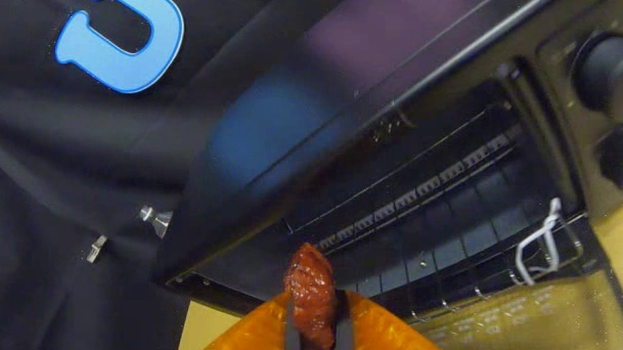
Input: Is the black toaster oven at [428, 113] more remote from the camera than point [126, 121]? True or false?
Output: false
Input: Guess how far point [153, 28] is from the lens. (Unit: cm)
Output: Close to 59.7cm.
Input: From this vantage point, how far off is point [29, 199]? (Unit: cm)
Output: Somewhere near 79.4cm.
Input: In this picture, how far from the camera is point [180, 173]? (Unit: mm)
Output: I'd estimate 820mm.
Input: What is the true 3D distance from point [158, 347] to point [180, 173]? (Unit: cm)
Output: I get 68.7cm.
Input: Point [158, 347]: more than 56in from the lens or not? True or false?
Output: false
